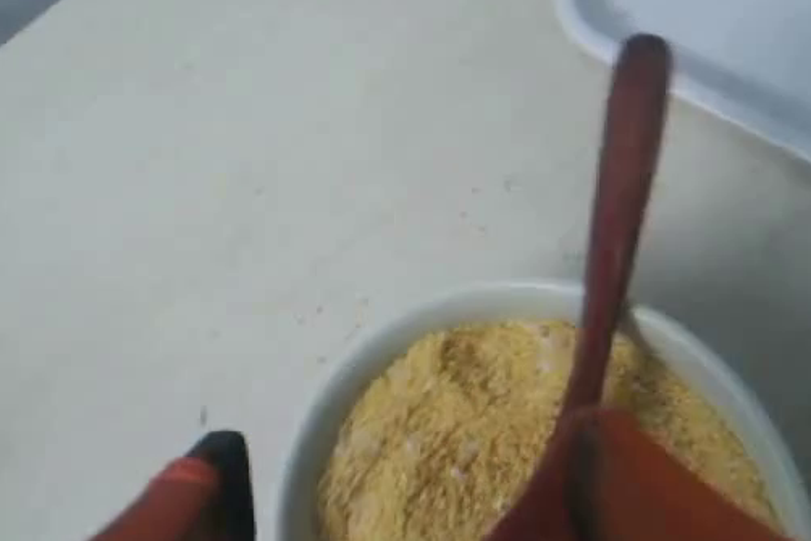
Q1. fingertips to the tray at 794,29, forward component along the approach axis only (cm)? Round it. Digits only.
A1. 15

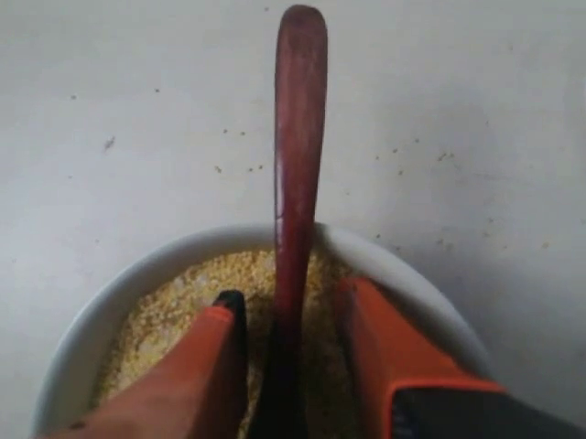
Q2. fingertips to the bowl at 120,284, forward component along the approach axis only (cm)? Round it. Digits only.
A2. 1

